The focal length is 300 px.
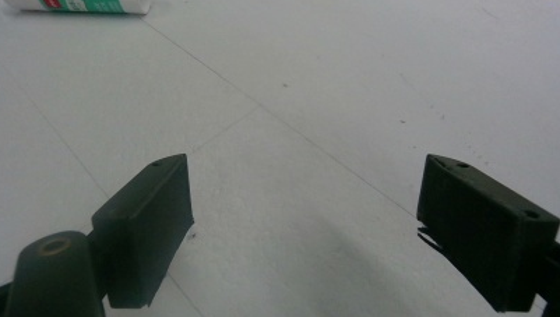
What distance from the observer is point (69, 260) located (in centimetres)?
5.6

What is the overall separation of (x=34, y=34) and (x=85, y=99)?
0.088 metres

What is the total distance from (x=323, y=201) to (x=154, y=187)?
0.311ft

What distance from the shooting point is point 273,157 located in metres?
0.166

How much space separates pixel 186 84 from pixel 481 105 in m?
0.195

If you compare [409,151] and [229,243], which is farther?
[409,151]

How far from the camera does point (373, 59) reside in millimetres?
222

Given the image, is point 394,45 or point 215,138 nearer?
point 215,138

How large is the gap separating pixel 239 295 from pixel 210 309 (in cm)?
1.3

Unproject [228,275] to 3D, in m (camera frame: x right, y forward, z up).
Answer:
(-0.022, 0.129, -0.050)

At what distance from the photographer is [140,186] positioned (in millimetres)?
77

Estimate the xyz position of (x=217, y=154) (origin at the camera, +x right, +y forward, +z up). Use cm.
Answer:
(-3.4, 16.5, 0.2)

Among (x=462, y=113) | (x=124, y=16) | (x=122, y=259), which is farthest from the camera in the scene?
(x=124, y=16)

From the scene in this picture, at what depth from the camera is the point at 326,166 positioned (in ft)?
0.541

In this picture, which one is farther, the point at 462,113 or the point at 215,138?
the point at 462,113

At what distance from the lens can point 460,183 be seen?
0.079 meters

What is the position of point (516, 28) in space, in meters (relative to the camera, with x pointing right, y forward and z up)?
(0.203, 0.260, 0.112)

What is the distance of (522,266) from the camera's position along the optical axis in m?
0.065

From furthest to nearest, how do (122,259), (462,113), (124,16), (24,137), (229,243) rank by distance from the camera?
(124,16)
(462,113)
(24,137)
(229,243)
(122,259)

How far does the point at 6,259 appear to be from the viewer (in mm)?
127

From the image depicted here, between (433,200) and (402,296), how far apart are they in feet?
0.200

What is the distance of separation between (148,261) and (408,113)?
0.173 meters

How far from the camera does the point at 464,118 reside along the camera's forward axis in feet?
0.634
